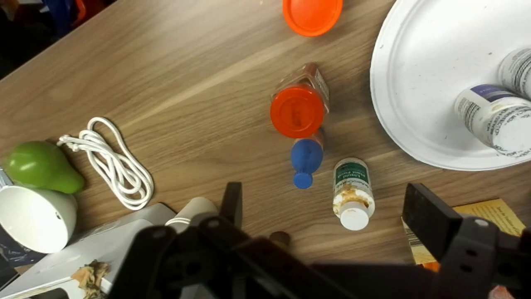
The physical width of the green-label bottle near [353, 187] comes out to 3.9 centimetres.
The distance from the camera to the red-lidded spice jar near [296, 111] is 24.7 centimetres.
By my estimate, the green-label bottle near [353, 187] is 30.7 centimetres from the camera.
The distance separating the green-label bottle near [353, 187] and the orange-lidded tub near [313, 15] is roughly 16.7 centimetres.
The distance from the camera to the blue bottle near [307, 155] is 29.4 centimetres.
